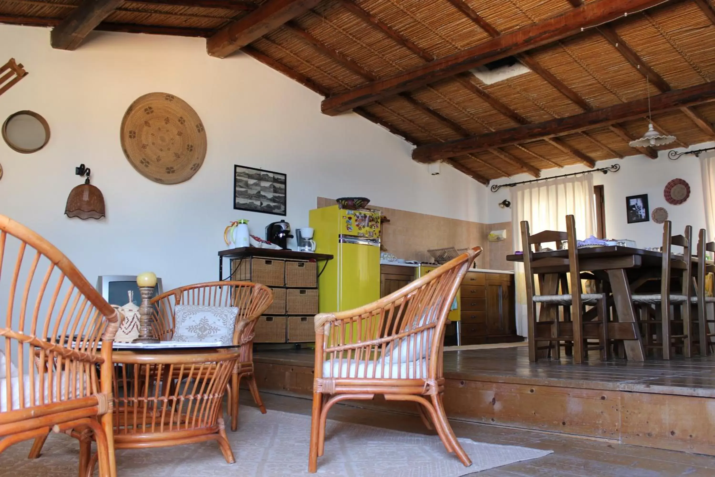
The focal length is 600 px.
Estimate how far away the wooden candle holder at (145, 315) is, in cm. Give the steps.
Opposite edges: (145, 286), (145, 343)
True span: about 24.3 cm
Span in the image = 343 - 286 = 57 px
Depth = focal length * true span / span in the image = 600 * 24.3 / 57 = 255.8 cm
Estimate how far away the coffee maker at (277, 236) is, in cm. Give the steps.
Opposite edges: (283, 219), (283, 249)
True span: about 29.2 cm
Span in the image = 249 - 219 = 30 px
Depth = focal length * true span / span in the image = 600 * 29.2 / 30 = 584.0 cm
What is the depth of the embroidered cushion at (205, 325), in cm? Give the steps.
Opposite edges: (174, 321), (235, 326)
True span: about 34.5 cm
Span in the image = sqrt((235 - 174)^2 + (326 - 321)^2) = 61 px
Depth = focal length * true span / span in the image = 600 * 34.5 / 61 = 339.3 cm
